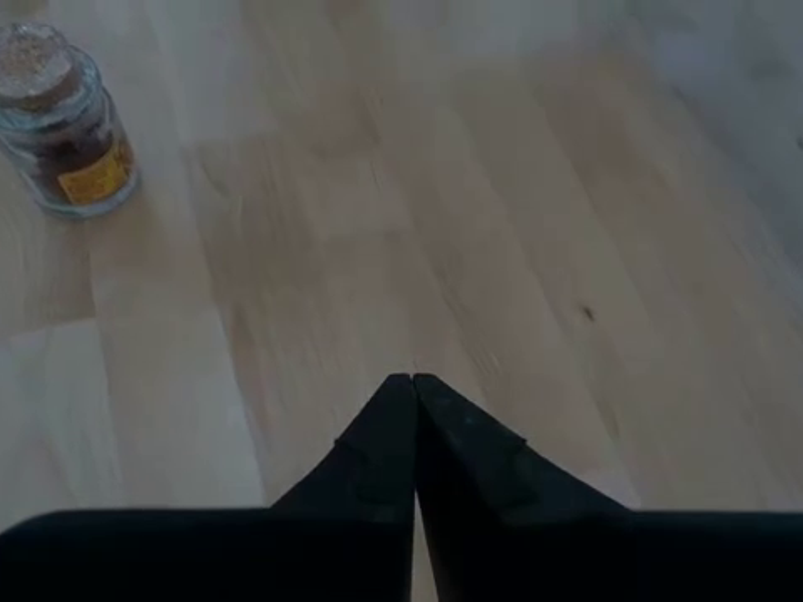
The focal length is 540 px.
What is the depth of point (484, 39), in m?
0.283
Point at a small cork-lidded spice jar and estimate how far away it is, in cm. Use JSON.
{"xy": [42, 102], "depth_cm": 16.4}
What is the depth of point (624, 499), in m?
0.198
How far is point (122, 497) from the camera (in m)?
0.175
